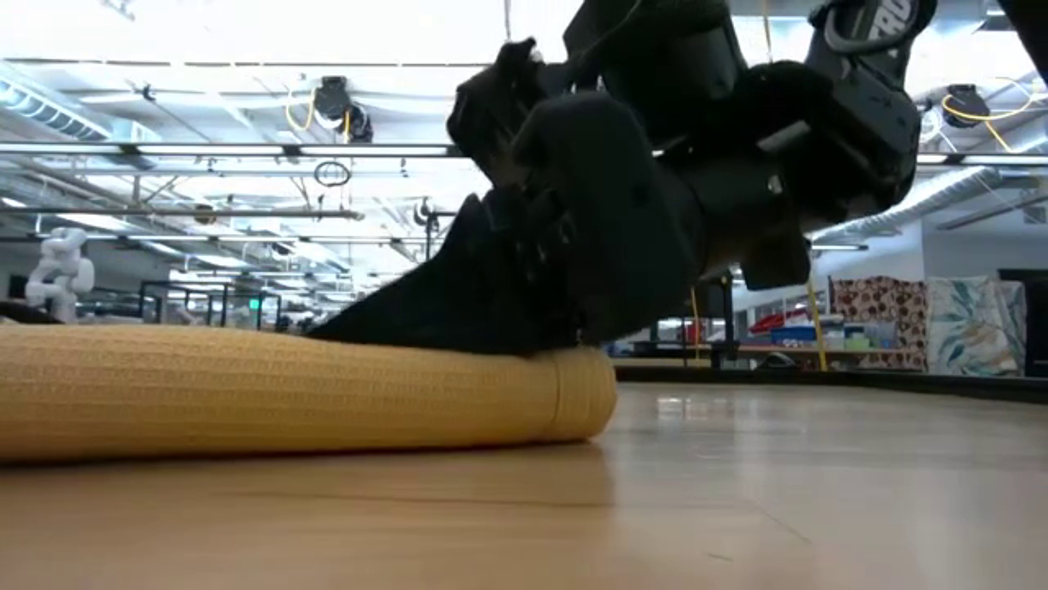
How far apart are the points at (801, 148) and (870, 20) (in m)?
0.09
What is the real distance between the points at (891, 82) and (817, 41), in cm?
5.1
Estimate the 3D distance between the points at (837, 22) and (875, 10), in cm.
1.9
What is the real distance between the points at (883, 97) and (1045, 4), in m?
0.21
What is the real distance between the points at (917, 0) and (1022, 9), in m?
0.14
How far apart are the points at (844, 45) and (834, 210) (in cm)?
8.9
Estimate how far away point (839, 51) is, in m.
0.27
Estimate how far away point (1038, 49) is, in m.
0.35
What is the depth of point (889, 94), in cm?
24.9
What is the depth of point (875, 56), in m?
0.27
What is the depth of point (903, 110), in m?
0.25
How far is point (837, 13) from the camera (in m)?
0.29
